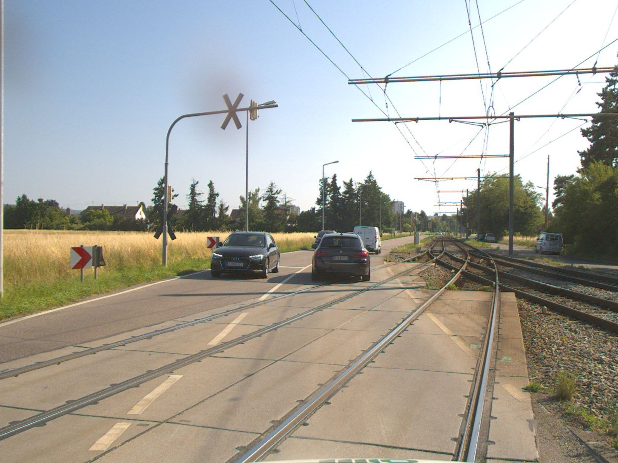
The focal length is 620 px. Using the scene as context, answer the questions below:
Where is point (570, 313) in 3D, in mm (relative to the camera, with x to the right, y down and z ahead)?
(5528, 1664, 12974)

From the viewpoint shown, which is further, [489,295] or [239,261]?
[239,261]

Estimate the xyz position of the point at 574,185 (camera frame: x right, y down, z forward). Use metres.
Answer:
(21.18, -3.50, 48.89)

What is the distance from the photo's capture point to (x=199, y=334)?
31.1ft

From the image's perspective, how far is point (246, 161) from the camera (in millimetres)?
36828

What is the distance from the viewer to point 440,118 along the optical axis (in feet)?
79.3

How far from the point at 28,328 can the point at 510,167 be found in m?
44.3

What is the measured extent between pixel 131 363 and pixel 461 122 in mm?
19345

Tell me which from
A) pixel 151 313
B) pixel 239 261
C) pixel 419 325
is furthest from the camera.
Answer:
pixel 239 261

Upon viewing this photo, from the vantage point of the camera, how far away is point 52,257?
17.1 meters

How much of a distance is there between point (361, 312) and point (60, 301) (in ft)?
19.0

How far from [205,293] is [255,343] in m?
6.65

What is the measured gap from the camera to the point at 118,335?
927 cm

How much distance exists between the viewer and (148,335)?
9285mm

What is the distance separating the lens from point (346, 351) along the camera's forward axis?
806cm

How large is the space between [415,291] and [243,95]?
9862 mm

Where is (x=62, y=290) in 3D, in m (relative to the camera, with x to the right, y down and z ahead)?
(-5.06, 1.16, 13.06)

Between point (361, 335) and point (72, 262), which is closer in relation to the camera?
point (361, 335)

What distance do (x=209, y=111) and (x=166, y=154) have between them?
2124 millimetres

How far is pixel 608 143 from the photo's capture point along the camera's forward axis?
60.9 m

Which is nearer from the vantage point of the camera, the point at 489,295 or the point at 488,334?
the point at 488,334

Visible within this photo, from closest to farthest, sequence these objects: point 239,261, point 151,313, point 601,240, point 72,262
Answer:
point 151,313
point 72,262
point 239,261
point 601,240

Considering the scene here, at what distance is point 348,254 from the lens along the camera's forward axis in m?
18.6
